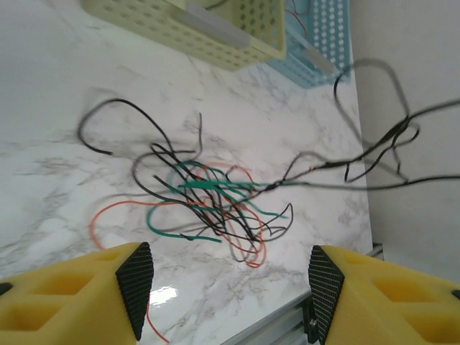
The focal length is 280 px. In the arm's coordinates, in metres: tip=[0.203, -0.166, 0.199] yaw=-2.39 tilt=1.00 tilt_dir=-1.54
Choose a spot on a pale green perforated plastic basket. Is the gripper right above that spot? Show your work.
Pale green perforated plastic basket: pixel (237, 35)
Going straight down, the gripper lands at: (65, 235)
Error right in the image ≈ 0.107 m
Error up in the image ≈ 0.193 m
Image right, in the arm's axes = (cos(yaw), sin(yaw)) = (cos(-2.39), sin(-2.39)) = (-0.731, -0.683)
Image up, in the arm's axes = (-sin(yaw), cos(yaw)) = (0.683, -0.731)
Move = error right × image right + error up × image up = 0.107 × (-0.731, -0.683) + 0.193 × (0.683, -0.731) = (0.054, -0.214) m
Target = tip + move = (0.203, -0.166) + (0.054, -0.214) = (0.257, -0.380) m
Length of the move = √(0.054² + (-0.214)²) = 0.221 m
Lined up (within 0.02 m)? 0.221 ≥ 0.02, so no
